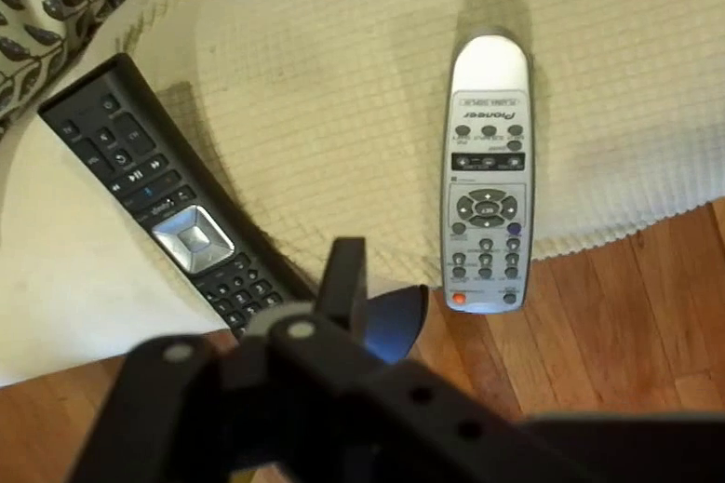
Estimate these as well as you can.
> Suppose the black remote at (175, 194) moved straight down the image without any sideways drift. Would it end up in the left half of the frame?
yes
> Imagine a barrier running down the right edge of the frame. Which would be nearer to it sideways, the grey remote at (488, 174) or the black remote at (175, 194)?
the grey remote
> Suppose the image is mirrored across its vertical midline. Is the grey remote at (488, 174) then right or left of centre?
left
